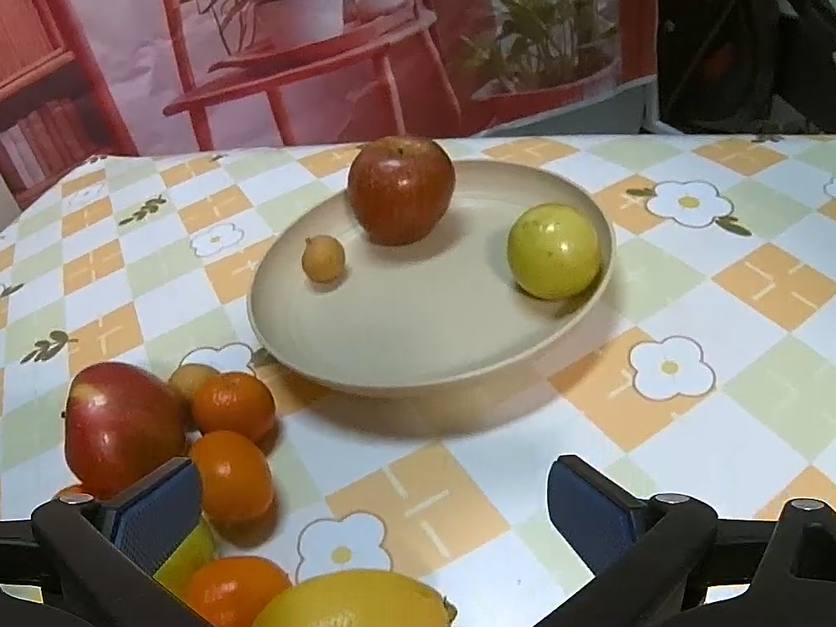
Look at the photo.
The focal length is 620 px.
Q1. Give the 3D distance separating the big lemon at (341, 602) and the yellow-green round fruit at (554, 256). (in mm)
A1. approx 188 millimeters

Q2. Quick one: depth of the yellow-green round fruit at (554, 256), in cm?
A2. Somewhere near 28.5 centimeters.

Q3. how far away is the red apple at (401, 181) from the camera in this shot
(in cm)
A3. 34.0 centimeters from the camera.

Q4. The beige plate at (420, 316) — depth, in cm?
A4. It's roughly 32.2 centimeters from the lens.

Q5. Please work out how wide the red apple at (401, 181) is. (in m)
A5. Looks like 0.061 meters.

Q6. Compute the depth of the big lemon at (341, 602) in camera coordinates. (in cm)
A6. About 16.5 centimeters.

